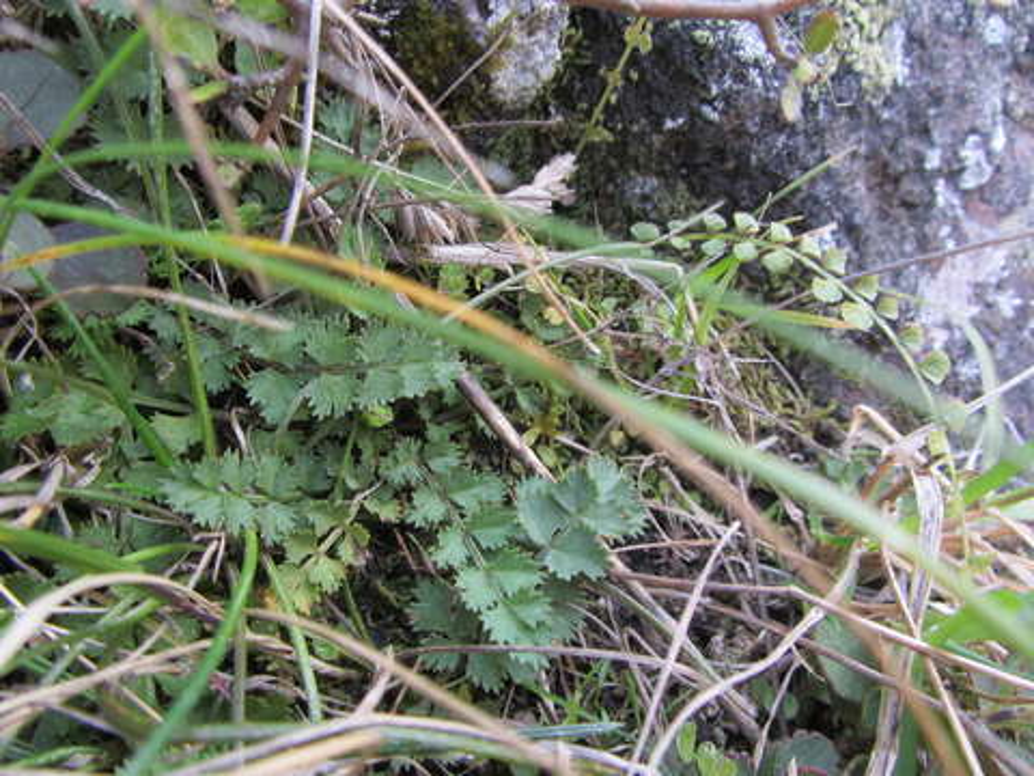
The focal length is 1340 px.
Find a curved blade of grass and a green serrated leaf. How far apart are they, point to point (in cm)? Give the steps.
Curved blade of grass: pixel (298, 645), depth ≈ 15.3 cm
Green serrated leaf: pixel (82, 419), depth ≈ 15.6 cm
Gap across the image ≈ 3.6 cm
Depth gap = 15.6 − 15.3 = 0.3 cm
Distance = √(gap across the image² + depth gap²) = √(3.6² + 0.3²) = 3.6 cm
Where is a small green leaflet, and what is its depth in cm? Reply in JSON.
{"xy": [580, 518], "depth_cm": 16.4}
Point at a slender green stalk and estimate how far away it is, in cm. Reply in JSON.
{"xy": [179, 281], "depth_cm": 16.3}
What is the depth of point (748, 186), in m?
0.199
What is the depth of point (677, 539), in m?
0.180
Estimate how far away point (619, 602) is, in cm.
16.9
